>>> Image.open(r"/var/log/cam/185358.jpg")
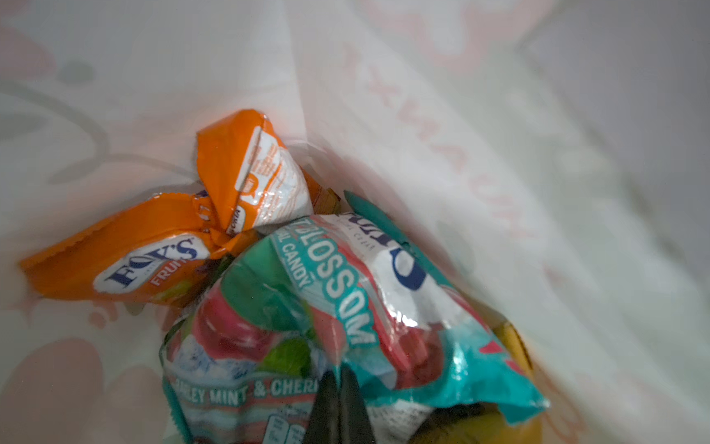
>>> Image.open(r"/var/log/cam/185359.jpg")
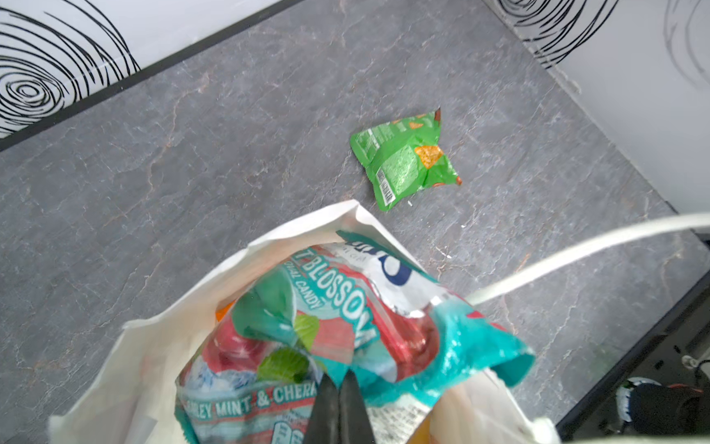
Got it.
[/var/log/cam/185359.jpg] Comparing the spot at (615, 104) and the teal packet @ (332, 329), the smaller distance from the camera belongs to the teal packet @ (332, 329).
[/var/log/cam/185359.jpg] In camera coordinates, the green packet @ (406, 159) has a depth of 0.36 m.
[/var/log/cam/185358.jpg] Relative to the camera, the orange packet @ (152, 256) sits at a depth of 0.10 m.
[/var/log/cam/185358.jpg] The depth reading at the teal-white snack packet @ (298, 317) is 0.09 m.
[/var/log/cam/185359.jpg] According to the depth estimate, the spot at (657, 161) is 0.49 m from the camera.
